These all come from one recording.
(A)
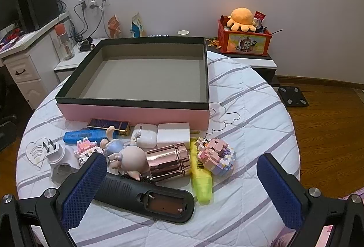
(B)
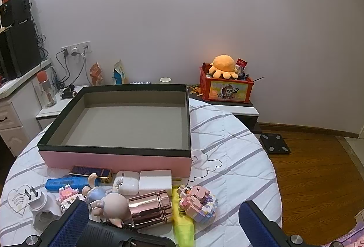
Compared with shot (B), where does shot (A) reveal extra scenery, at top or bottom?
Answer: bottom
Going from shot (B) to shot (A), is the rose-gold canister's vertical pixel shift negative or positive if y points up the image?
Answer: positive
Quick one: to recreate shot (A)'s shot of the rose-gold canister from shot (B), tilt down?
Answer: yes
